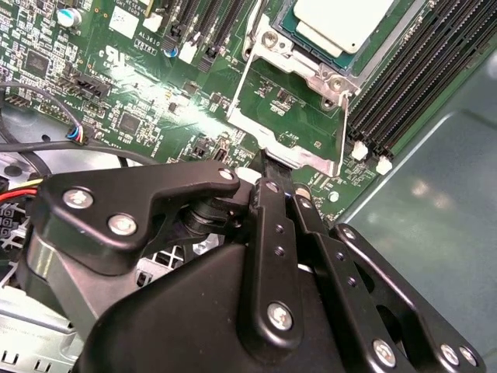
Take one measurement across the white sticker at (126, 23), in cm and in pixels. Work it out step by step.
Real size: about 1.3 cm
Edges: (112, 16), (135, 28)
Size in the image = sqrt((135 - 112)^2 + (28 - 16)^2) = 26 px
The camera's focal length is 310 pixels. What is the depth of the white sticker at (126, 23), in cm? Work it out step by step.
Depth = focal length * real size / size in the image = 310 * 1.3 / 26 = 15.5 cm
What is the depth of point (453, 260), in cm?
14.4
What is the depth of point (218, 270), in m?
0.077
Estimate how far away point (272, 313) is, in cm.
6.4
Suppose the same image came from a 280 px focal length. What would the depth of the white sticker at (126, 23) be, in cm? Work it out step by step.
Depth = focal length * real size / size in the image = 280 * 1.3 / 26 = 14.0 cm
